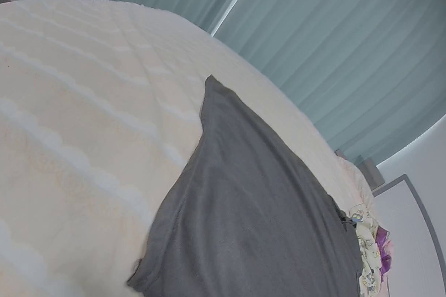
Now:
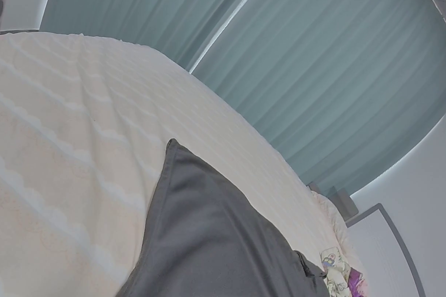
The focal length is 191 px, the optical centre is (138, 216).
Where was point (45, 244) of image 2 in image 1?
[123, 135]
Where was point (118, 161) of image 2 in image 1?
[169, 89]
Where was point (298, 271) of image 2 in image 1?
[332, 214]
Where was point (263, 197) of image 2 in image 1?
[294, 144]
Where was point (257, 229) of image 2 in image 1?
[293, 165]
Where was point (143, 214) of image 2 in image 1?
[198, 128]
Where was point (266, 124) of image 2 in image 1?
[291, 87]
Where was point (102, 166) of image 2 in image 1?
[157, 91]
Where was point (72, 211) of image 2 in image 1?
[140, 116]
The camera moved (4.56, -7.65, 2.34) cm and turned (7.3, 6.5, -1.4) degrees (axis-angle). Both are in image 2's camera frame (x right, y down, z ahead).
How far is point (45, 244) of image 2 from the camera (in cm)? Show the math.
In image 1: (123, 135)
Lens distortion: too large to triangulate
Depth by eye ≈ 14.9 cm
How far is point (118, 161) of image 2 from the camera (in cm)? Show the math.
In image 1: (169, 89)
Lens distortion: too large to triangulate
Depth by eye ≈ 23.9 cm
